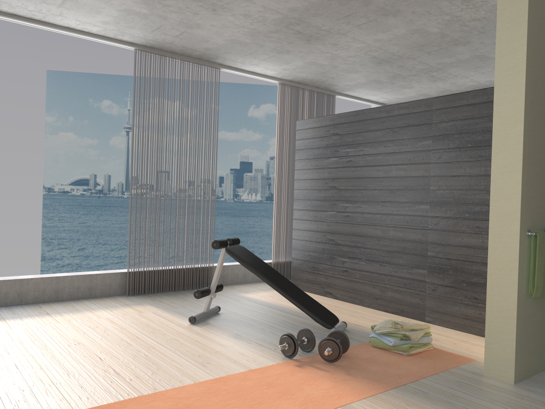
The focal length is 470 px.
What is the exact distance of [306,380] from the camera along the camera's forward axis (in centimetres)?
292

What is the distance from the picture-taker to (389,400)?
8.77 feet

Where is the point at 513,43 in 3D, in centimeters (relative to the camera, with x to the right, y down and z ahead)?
(155, -103, 303)

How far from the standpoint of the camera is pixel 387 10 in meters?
4.03

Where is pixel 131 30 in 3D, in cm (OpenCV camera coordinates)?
(-142, -174, 474)

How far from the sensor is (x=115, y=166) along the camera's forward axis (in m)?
33.9

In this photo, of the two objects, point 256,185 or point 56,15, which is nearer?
point 56,15

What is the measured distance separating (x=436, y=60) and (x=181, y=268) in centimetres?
380

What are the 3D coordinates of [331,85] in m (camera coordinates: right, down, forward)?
(0.84, -1.68, 6.66)

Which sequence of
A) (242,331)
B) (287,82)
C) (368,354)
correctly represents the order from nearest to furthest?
1. (368,354)
2. (242,331)
3. (287,82)

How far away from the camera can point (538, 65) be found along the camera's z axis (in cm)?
307

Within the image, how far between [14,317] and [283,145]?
3844 millimetres

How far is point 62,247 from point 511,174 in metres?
34.7

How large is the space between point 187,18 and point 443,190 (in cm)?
286

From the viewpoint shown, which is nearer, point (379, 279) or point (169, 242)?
point (379, 279)

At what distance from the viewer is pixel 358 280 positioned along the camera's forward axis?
516 cm

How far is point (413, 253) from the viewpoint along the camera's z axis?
4614 millimetres

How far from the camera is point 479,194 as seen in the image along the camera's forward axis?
4.10 meters

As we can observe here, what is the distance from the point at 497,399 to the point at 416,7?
3.03m

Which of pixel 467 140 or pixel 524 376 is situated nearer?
pixel 524 376

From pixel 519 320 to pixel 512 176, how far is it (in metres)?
0.92

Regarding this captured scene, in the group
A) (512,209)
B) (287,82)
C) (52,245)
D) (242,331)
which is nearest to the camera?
(512,209)

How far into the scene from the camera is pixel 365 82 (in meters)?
6.42
